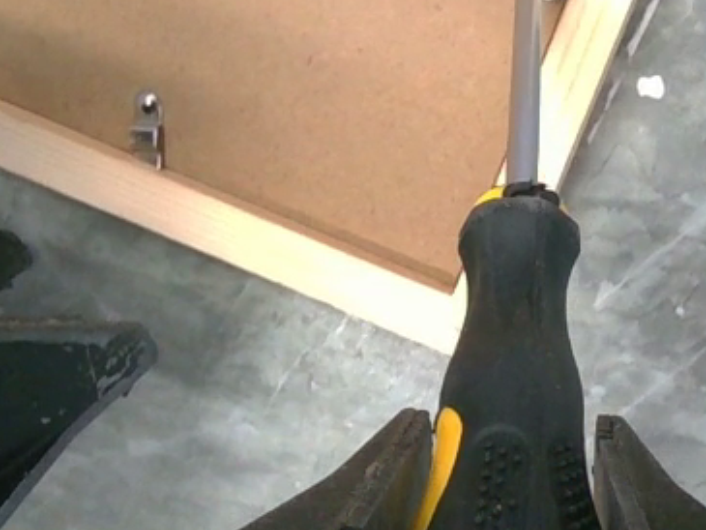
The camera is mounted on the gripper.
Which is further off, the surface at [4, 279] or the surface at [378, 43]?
Checking the surface at [4, 279] against the surface at [378, 43], the farther from the camera turns out to be the surface at [4, 279].

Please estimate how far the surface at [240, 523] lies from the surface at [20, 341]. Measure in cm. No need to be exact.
The segment joining the surface at [240, 523] and the surface at [20, 341] has a length of 10 cm.

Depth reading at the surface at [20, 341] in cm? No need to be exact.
The distance from the camera to the surface at [20, 341] is 20 cm.

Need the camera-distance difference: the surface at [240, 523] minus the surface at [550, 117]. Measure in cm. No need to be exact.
The additional distance from the camera to the surface at [240, 523], beyond the surface at [550, 117], is 7 cm.

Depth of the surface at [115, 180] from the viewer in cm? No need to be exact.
Seen from the camera, the surface at [115, 180] lies at a depth of 24 cm.

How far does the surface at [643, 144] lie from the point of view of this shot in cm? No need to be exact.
The image puts the surface at [643, 144] at a depth of 21 cm.

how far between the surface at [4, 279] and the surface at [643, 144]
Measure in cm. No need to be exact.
The distance from the surface at [4, 279] to the surface at [643, 144] is 19 cm.

